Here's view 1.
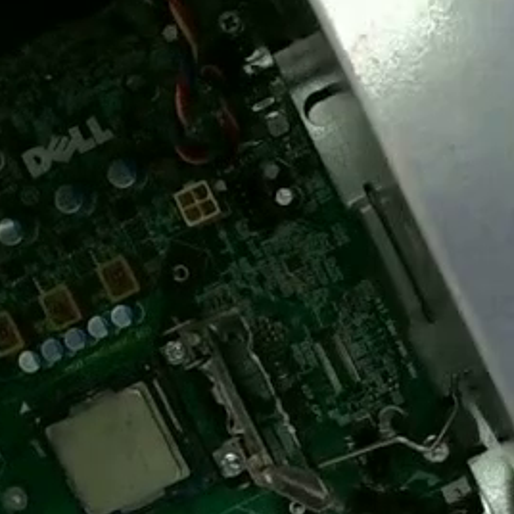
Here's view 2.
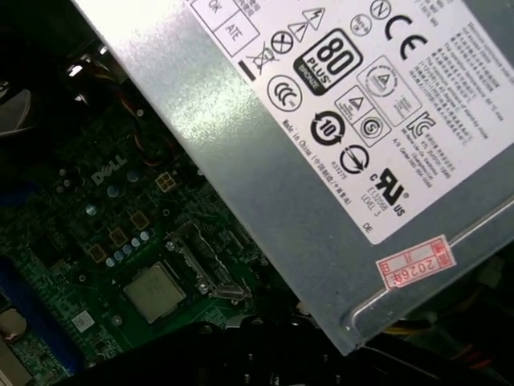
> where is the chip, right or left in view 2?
left
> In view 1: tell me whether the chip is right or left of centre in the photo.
left
